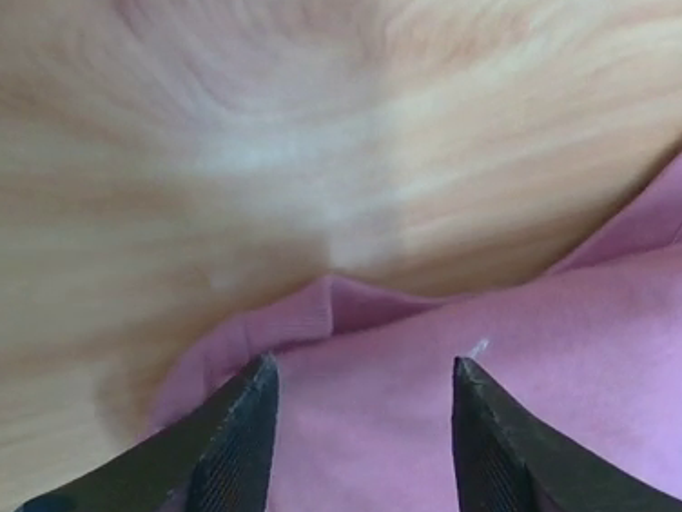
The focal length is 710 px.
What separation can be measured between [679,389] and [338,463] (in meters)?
0.099

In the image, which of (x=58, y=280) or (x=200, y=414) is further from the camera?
(x=58, y=280)

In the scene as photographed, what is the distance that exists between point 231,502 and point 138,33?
8.3cm

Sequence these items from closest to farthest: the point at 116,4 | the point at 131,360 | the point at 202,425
1. the point at 202,425
2. the point at 116,4
3. the point at 131,360

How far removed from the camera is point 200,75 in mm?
137

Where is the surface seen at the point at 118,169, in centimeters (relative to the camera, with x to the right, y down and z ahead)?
(-4.2, -1.6, 13.6)

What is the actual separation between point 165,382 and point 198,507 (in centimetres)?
7.4

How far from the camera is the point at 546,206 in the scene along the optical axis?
195mm

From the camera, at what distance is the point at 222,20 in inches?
5.32

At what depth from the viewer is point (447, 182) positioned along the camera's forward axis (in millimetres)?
175

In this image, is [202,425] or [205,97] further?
[205,97]

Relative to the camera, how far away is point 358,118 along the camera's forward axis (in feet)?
0.515

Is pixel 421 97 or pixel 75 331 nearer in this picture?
pixel 75 331

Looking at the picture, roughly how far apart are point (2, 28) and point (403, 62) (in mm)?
80

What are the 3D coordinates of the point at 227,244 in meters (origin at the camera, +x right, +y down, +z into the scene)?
(-0.024, -0.002, 0.152)

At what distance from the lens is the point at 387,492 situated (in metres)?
0.169

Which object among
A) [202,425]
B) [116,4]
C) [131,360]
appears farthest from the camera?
[131,360]

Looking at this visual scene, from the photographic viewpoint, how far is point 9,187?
0.419 feet

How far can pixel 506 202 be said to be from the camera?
0.616 ft

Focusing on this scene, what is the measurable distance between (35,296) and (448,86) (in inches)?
3.94

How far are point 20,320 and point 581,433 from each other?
0.450 ft

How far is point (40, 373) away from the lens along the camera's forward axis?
14.2 centimetres

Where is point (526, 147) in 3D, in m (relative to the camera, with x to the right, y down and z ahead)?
(0.049, -0.028, 0.184)
